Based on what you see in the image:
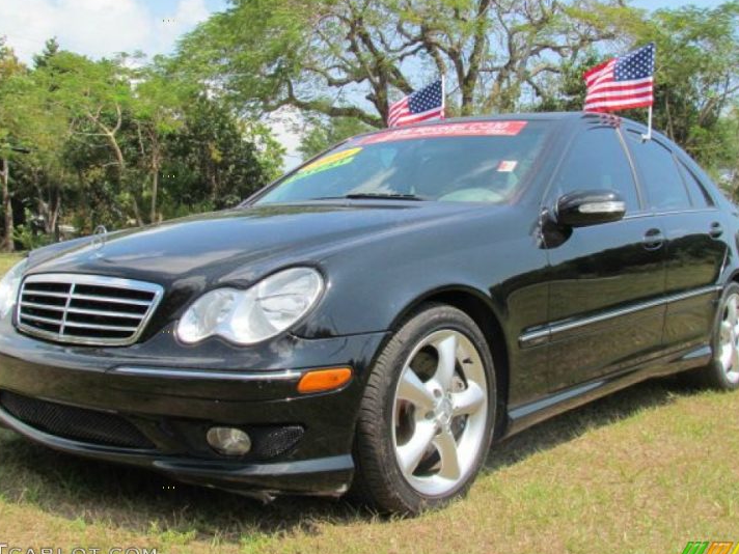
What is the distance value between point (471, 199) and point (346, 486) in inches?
56.5

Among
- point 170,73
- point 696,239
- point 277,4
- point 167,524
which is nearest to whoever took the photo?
point 167,524

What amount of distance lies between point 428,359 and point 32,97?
28.0 meters

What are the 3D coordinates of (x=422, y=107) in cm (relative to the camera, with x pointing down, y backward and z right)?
(-216, -1057, 68)

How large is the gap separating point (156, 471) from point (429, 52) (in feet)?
69.1

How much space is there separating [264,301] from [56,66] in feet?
96.2

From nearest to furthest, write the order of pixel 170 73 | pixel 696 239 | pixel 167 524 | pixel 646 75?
pixel 167 524 → pixel 696 239 → pixel 646 75 → pixel 170 73

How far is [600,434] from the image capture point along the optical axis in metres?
4.10

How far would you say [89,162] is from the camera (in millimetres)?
31884

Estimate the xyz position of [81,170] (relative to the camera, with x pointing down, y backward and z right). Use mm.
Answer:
(-4128, -32243, -11176)

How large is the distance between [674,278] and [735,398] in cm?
120

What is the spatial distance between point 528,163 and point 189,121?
2643cm

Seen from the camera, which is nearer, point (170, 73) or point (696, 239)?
point (696, 239)

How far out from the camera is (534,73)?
23.8 m

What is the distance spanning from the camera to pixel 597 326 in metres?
3.68

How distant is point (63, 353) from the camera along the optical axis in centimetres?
271

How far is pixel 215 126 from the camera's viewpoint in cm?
2915

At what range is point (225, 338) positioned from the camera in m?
2.54

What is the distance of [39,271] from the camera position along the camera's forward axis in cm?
305

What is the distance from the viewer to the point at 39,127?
2837cm

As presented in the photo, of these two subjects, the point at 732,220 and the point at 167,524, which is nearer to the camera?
the point at 167,524

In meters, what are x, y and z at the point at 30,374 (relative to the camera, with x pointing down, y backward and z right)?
(0.33, -2.79, -1.14)
